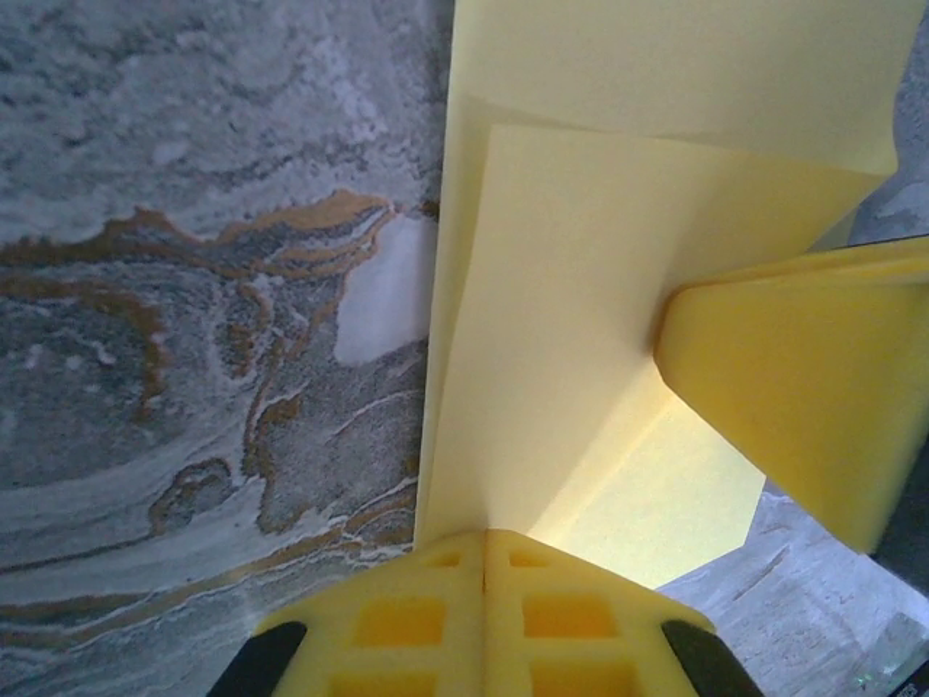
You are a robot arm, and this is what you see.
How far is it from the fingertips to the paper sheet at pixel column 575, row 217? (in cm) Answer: 5.7 centimetres from the fingertips.
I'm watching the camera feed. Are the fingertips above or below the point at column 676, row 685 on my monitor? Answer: In the photo, the fingertips are above the point at column 676, row 685.
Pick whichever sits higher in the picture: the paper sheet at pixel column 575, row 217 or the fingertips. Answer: In the picture, the paper sheet at pixel column 575, row 217 appears higher than the fingertips.
